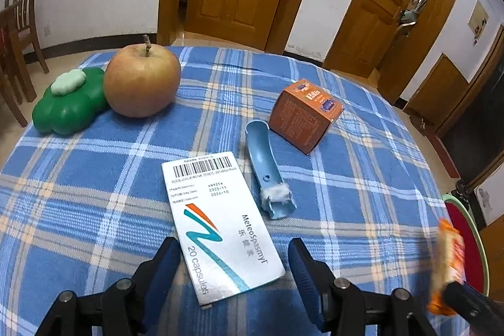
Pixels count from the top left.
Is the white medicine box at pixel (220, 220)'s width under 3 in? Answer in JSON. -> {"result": true}
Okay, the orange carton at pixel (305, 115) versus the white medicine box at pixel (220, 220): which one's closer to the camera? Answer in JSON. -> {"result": "white medicine box"}
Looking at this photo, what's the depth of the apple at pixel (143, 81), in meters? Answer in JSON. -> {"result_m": 0.137}
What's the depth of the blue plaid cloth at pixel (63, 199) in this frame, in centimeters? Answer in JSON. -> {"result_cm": 11.9}
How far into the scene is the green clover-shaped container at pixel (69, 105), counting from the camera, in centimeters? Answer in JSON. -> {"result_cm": 13.7}
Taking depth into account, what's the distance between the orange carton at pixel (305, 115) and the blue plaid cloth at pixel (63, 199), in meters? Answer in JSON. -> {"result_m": 0.198}
